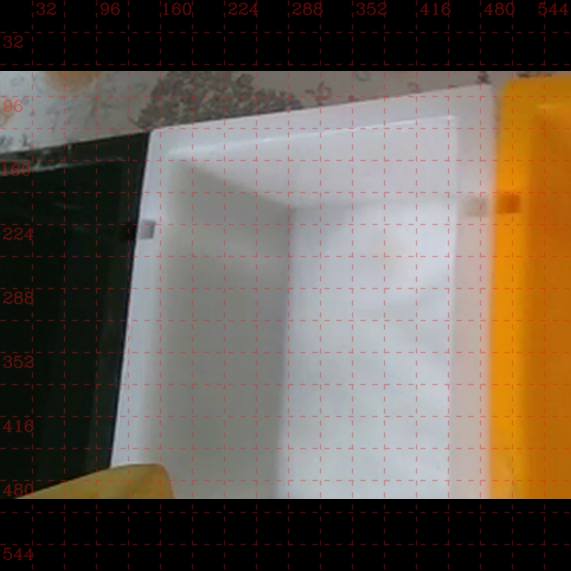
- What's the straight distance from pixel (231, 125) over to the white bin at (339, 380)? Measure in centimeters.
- 10.7 centimeters
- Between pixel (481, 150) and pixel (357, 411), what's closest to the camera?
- pixel (481, 150)
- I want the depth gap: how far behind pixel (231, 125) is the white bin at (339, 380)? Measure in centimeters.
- 5.0 centimeters
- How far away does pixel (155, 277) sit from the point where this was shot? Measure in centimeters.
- 26.6 centimeters
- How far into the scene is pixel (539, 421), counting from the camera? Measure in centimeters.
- 20.4 centimeters
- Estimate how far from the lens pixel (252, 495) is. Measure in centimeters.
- 30.5 centimeters
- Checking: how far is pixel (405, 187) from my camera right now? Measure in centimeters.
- 28.5 centimeters
